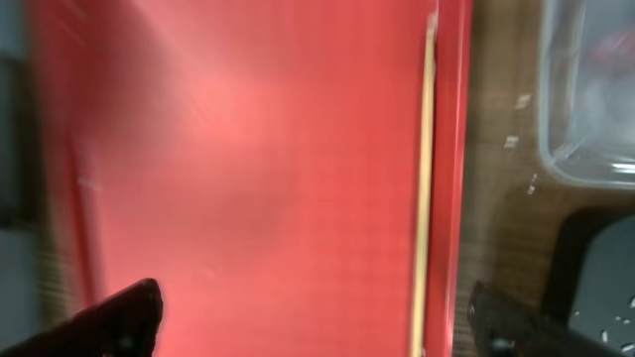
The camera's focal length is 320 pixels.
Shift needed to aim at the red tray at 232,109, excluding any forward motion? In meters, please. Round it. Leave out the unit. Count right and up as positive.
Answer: [-0.06, 0.02]
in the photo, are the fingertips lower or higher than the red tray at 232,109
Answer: lower
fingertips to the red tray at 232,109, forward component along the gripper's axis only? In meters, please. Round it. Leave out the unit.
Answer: 0.15
